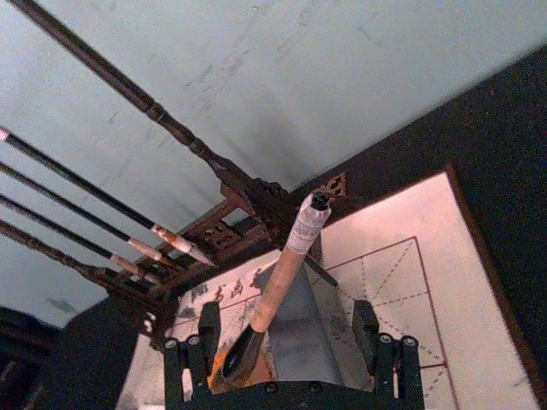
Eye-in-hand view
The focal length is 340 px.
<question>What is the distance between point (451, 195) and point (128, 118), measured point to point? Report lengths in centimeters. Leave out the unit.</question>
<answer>35.1</answer>
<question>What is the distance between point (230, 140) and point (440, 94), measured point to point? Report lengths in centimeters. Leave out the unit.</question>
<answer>23.4</answer>
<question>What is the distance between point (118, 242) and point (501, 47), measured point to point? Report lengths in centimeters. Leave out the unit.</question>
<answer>59.4</answer>
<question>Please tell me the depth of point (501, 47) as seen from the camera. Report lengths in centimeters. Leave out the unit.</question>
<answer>30.2</answer>
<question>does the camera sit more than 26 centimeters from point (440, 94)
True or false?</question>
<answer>True.</answer>
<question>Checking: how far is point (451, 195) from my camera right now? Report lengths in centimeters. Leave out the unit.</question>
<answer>27.0</answer>
